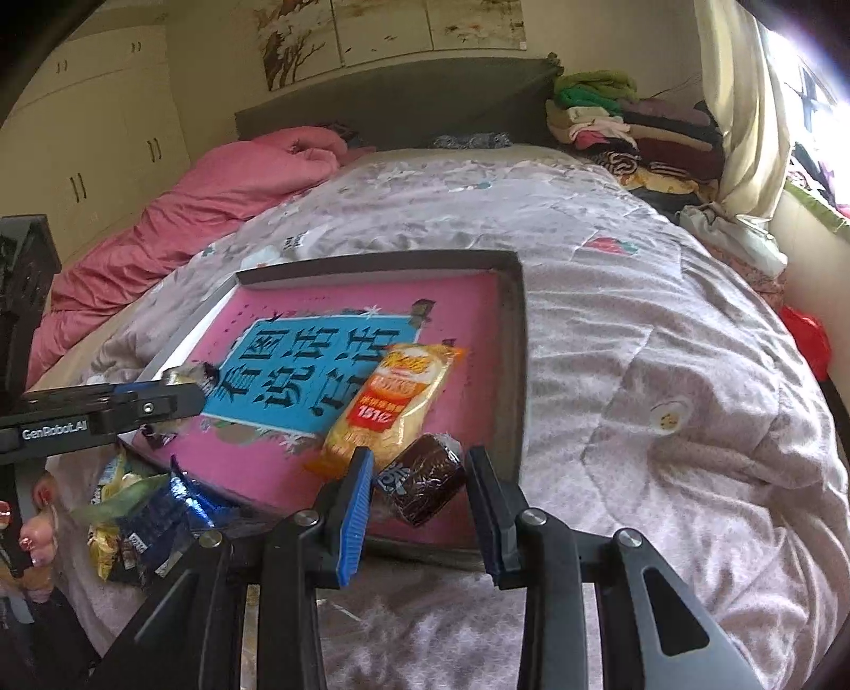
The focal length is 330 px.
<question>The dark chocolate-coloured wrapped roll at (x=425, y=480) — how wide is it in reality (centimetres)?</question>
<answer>3.6 cm</answer>
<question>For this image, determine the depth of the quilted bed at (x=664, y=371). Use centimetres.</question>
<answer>15.4 cm</answer>
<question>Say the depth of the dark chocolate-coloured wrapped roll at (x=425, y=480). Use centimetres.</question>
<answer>11.1 cm</answer>
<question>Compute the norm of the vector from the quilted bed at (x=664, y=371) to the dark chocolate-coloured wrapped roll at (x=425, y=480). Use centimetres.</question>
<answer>15.4 cm</answer>
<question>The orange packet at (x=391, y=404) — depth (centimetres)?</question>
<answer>15.7 cm</answer>
